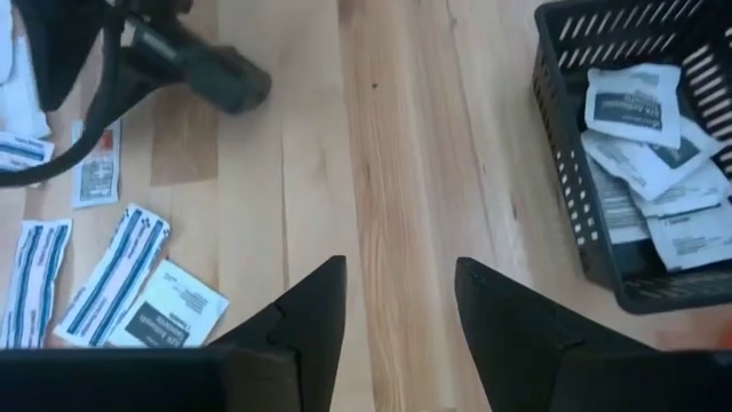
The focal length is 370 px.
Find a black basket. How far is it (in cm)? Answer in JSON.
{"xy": [598, 33], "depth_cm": 20.1}
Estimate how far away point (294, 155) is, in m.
0.239
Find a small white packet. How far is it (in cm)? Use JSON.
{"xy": [690, 235], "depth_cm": 19.7}
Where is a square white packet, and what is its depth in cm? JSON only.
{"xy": [702, 189], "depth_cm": 19.8}
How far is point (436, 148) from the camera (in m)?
0.233
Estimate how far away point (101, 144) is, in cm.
25.2
